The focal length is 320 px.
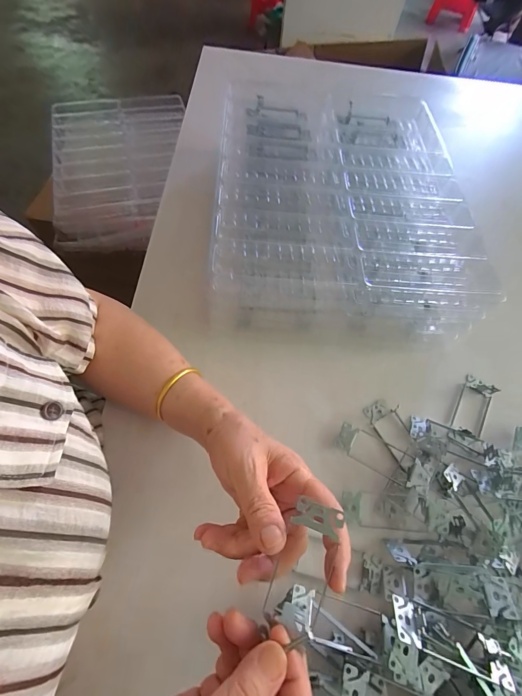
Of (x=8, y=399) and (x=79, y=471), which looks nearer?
(x=8, y=399)

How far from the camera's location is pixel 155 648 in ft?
0.93

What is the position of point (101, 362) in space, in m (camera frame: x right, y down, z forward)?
(-0.169, 0.015, 0.338)

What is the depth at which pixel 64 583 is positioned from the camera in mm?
193

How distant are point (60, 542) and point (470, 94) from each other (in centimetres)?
115.1

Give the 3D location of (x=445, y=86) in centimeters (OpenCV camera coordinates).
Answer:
(45.7, -64.9, 78.8)

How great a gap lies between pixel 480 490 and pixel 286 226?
1.278ft

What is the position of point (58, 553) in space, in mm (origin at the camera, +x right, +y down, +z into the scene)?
(-122, 124, 191)

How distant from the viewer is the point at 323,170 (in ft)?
1.56

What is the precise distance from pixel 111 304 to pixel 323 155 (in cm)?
38.7

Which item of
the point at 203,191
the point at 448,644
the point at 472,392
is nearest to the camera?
the point at 448,644

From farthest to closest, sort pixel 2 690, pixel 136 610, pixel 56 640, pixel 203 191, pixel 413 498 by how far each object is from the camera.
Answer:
1. pixel 203 191
2. pixel 413 498
3. pixel 136 610
4. pixel 56 640
5. pixel 2 690

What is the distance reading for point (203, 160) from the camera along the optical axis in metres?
0.57

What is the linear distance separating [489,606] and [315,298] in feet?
1.08

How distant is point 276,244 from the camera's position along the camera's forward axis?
0.39 metres

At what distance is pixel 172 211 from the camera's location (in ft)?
1.75

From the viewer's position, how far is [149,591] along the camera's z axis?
0.31 metres

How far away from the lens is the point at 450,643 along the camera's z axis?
26.7 centimetres

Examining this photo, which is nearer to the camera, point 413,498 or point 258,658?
point 258,658

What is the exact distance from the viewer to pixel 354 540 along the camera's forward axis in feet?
1.10

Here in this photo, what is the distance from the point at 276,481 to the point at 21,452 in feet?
0.58

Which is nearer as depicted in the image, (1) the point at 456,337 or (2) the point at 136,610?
(2) the point at 136,610

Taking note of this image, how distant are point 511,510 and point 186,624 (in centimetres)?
36.3
